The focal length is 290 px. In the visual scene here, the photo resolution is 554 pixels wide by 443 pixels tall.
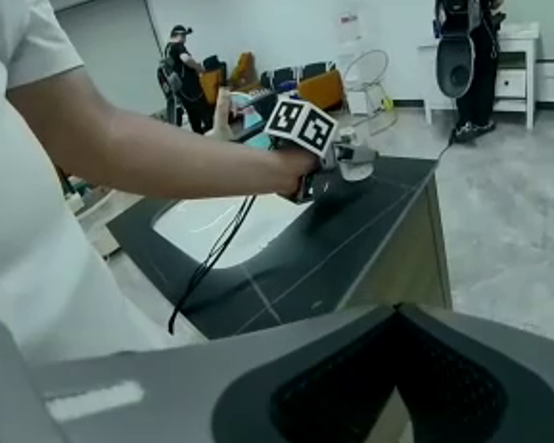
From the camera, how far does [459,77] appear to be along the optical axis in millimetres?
1563

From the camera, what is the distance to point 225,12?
13.947ft

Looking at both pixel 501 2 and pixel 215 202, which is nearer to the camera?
pixel 215 202

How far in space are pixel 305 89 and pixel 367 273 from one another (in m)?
3.163

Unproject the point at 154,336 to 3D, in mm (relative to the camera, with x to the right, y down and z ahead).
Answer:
(-664, 598, 1608)

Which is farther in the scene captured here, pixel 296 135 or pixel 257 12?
pixel 257 12

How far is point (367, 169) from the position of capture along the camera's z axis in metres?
0.551

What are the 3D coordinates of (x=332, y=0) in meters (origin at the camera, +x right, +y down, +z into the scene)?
(0.444, -2.507, 2.762)

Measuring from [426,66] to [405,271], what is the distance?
2.233 m

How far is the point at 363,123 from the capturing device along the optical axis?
2859 millimetres

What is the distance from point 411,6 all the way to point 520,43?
1306 millimetres

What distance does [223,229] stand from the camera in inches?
24.37

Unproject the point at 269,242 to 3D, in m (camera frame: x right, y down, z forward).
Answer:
(-0.013, 0.036, 0.520)

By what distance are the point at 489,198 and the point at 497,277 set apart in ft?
1.842

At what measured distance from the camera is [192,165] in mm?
392

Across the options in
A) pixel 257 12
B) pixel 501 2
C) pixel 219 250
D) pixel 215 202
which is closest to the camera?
pixel 219 250

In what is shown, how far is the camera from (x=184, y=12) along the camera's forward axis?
166.76 inches

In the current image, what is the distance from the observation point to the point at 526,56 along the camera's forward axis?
4.292 ft

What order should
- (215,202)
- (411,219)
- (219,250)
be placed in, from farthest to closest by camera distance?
1. (215,202)
2. (219,250)
3. (411,219)

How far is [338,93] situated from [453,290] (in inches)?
114.69

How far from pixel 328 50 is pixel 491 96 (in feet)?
7.466

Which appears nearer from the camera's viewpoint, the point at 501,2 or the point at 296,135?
the point at 296,135

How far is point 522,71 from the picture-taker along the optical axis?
4.533ft
